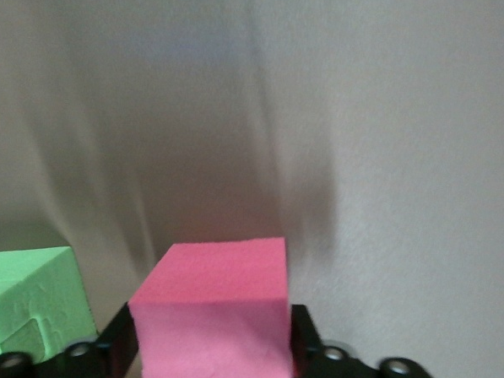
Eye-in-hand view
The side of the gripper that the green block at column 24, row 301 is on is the left.
